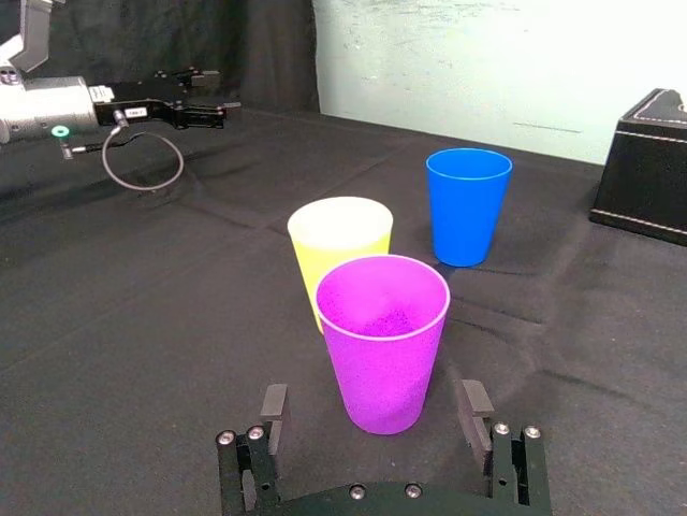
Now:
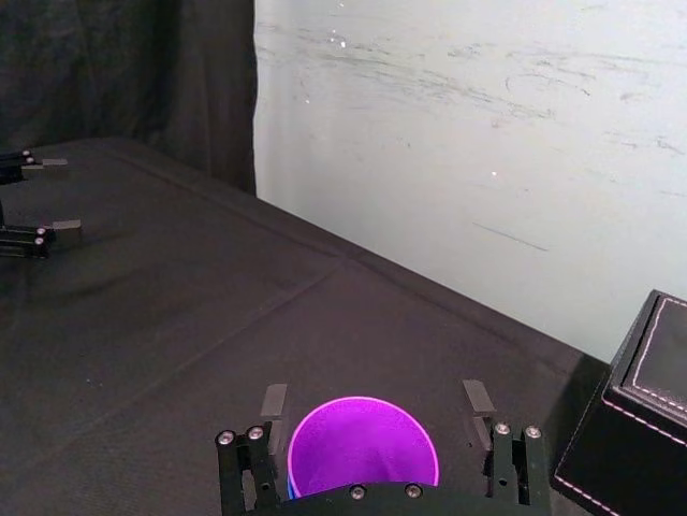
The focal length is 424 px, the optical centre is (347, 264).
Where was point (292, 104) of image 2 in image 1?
[344, 53]
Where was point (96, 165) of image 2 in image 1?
hidden
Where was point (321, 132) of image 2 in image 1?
[372, 72]
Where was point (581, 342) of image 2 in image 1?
hidden
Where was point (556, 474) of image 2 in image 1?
[593, 209]
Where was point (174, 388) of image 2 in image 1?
hidden
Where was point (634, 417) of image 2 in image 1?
[637, 134]
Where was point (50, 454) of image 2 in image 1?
[257, 231]
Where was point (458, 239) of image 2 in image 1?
[502, 140]
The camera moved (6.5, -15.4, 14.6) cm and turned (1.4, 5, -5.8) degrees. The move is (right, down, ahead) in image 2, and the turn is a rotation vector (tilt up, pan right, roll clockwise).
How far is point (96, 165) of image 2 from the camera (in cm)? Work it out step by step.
Same point in image 1: hidden, so can't triangulate
Estimated depth: about 66.3 cm
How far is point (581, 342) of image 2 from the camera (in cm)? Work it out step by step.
Same point in image 1: hidden, so can't triangulate
Estimated depth: about 64.3 cm
